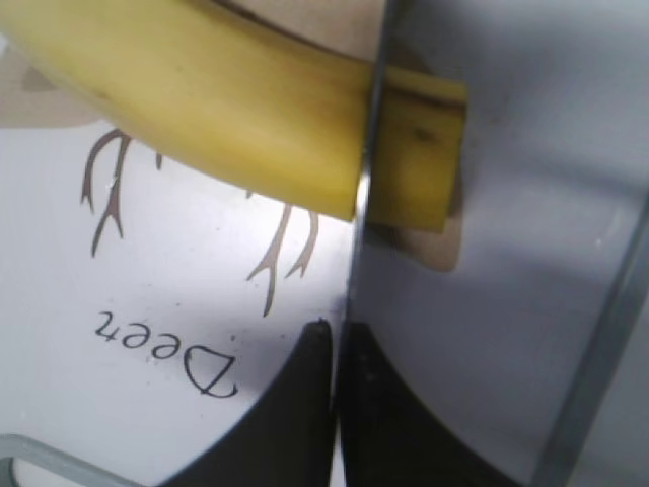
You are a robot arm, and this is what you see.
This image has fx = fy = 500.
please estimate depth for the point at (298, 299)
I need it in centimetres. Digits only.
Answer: 13.2
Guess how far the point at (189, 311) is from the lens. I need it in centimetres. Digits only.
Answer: 13.8
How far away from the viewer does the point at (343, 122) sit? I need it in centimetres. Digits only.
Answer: 9.1
